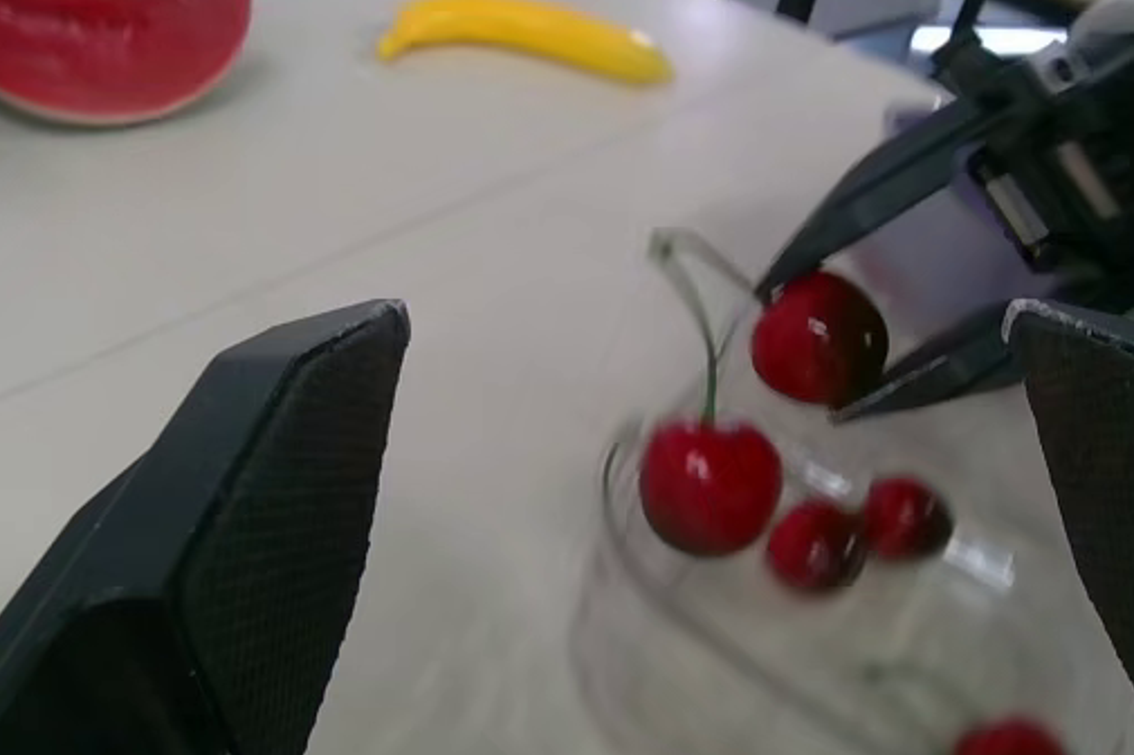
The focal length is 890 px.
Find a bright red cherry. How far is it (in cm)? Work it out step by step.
Pixel: (818, 340)
Edges: (773, 297), (865, 389)
Span in pixels = √((865 − 773)² + (389 − 297)²) = 130 px
Actual span ≈ 2.9 cm
Depth = focal length × actual span / span in pixels = 890 × 2.9 / 130 = 19.9 cm
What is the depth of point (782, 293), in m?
0.201
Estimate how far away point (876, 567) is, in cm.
29.1
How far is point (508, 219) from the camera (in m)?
0.415
